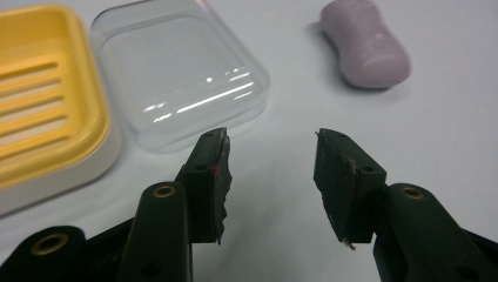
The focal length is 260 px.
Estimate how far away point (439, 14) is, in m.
0.263
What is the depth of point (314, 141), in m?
0.168
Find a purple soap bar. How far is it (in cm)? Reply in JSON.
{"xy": [374, 60], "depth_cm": 17.6}
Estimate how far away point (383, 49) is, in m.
0.177
